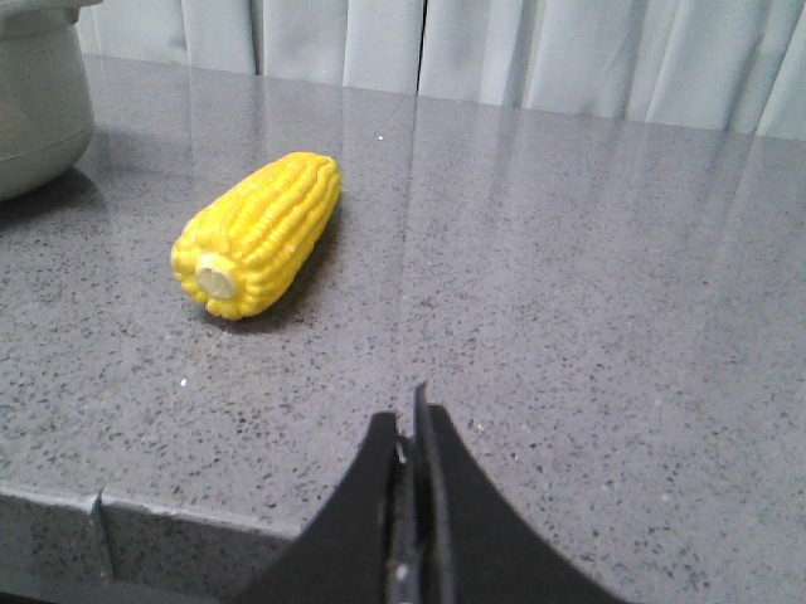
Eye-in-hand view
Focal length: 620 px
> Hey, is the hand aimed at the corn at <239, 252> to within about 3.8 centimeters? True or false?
false
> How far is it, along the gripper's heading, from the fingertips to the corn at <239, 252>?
about 15.0 centimeters
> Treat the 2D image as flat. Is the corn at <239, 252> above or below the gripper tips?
above
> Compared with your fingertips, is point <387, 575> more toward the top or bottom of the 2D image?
bottom
